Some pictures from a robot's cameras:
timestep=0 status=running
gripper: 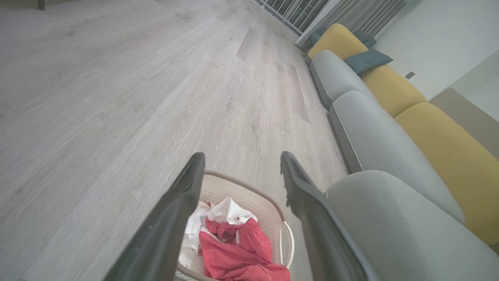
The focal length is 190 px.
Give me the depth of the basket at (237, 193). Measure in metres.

0.55 m.

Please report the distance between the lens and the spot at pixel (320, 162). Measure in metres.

1.20 m.

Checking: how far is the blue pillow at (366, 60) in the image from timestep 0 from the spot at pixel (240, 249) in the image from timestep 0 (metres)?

2.91 m.

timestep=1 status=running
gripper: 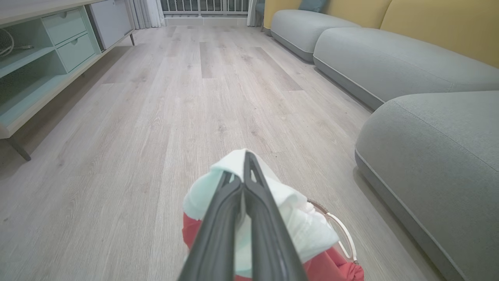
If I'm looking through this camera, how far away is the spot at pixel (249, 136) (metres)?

0.99 m.

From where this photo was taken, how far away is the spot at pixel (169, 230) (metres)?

0.60 m.

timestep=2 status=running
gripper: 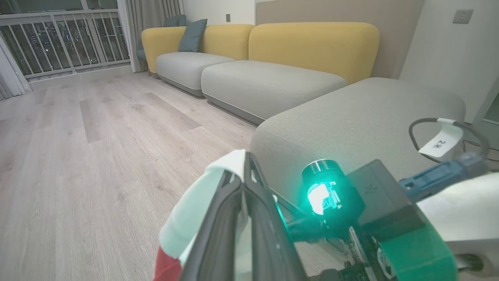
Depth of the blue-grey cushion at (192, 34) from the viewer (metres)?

2.67 m.

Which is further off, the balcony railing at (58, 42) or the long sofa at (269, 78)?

The balcony railing.

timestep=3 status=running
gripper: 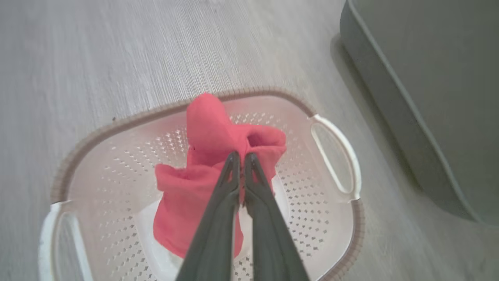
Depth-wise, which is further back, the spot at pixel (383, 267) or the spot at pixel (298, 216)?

The spot at pixel (383, 267).

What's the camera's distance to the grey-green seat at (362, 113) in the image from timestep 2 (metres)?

0.72 m.

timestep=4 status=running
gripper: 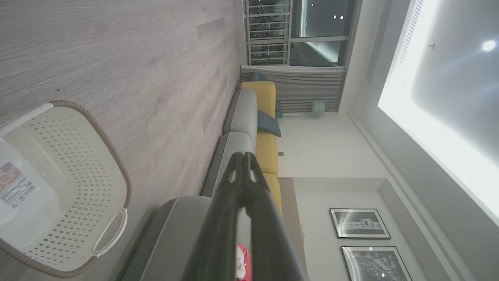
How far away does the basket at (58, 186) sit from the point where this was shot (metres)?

0.43 m.

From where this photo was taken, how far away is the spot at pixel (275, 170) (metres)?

2.51 m.

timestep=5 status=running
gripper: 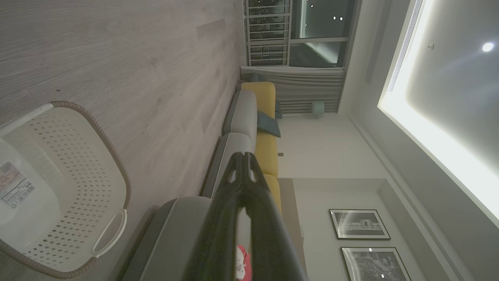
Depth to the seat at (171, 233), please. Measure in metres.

0.68 m.

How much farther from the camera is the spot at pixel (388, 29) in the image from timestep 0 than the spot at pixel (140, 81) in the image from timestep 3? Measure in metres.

2.86 m.

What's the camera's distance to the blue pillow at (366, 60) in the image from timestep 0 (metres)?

2.52 m.

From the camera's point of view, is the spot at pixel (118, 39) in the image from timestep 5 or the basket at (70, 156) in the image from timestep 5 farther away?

The spot at pixel (118, 39) in the image from timestep 5.

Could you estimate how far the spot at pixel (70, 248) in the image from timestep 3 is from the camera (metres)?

0.17 m.

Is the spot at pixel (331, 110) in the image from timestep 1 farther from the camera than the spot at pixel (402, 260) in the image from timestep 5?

No.

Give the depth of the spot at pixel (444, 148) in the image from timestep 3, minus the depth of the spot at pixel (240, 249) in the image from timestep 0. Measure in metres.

-0.13 m.

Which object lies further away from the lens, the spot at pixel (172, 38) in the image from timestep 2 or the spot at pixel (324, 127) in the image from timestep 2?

The spot at pixel (172, 38) in the image from timestep 2.

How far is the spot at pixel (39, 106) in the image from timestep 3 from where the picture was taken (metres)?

0.32 m.

